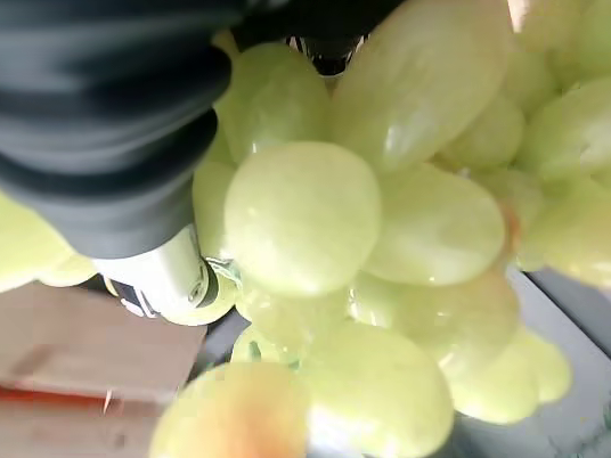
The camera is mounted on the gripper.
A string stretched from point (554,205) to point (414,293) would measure 5.7 cm.
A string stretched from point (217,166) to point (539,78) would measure 11.1 cm.
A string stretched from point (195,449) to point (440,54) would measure 11.1 cm.
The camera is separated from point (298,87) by 10.2 cm.
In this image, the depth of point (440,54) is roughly 8.4 cm.
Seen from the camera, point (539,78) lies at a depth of 12.8 cm.
